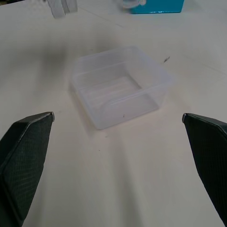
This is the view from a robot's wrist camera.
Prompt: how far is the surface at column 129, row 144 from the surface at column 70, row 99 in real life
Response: approximately 4.7 inches

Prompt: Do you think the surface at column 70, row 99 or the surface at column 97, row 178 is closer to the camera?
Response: the surface at column 97, row 178

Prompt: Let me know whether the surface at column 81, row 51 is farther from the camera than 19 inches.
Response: nope

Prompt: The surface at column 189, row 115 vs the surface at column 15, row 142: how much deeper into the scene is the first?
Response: approximately 1.4 inches

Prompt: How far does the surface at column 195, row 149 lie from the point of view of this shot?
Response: approximately 3.5 inches

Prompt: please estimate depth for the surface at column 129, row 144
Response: approximately 8.8 inches

